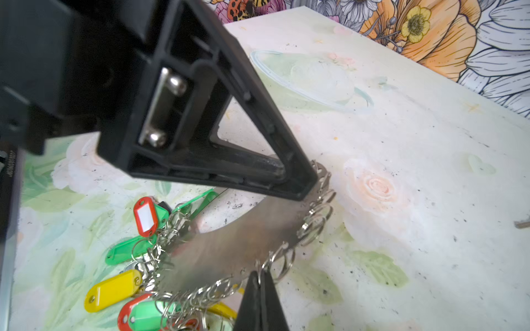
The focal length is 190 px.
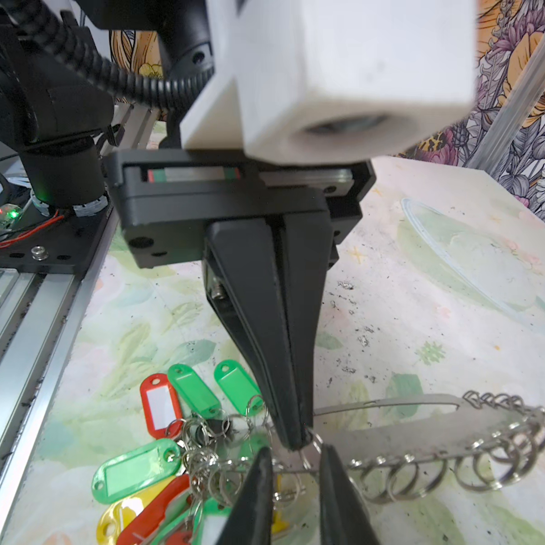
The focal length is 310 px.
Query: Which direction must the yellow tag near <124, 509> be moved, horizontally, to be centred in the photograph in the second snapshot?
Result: Right
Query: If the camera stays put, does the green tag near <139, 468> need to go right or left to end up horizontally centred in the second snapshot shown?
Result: Right
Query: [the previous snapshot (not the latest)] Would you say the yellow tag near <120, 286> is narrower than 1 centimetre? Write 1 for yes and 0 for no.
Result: 0
